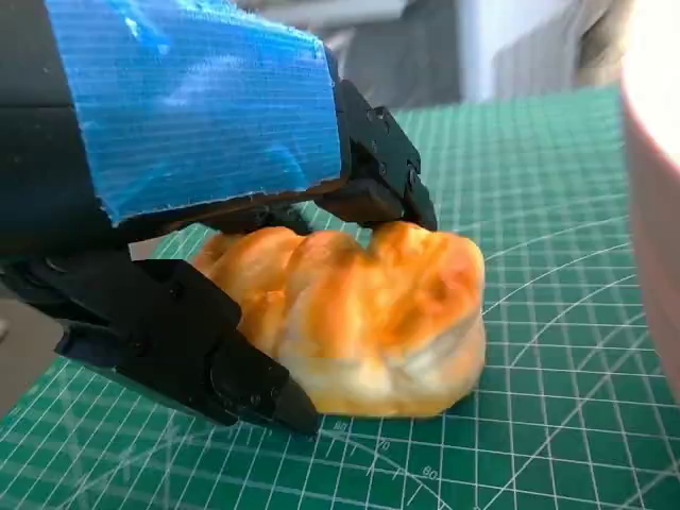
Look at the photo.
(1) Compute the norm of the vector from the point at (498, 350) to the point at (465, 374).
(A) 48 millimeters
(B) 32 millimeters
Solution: B
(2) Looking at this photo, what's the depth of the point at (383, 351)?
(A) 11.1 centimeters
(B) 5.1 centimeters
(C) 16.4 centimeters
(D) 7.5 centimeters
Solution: A
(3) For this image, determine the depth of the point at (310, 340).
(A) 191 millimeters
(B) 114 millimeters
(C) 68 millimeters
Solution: B
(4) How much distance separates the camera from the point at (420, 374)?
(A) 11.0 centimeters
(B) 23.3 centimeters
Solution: A
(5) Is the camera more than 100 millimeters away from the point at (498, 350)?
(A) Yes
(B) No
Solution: A
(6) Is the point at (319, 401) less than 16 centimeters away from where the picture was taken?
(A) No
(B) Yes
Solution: B
